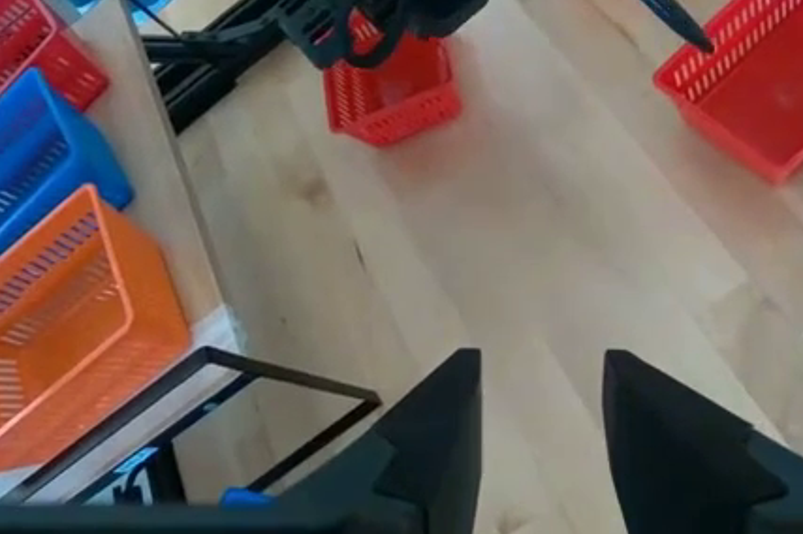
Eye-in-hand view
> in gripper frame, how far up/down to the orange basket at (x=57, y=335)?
In the end effector's frame, the vertical correction needed to align with the orange basket at (x=57, y=335) is 13.0 centimetres down.
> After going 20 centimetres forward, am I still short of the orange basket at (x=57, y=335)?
Yes.
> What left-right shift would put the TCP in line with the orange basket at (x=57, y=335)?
Roughly 30.2 centimetres left for the orange basket at (x=57, y=335).
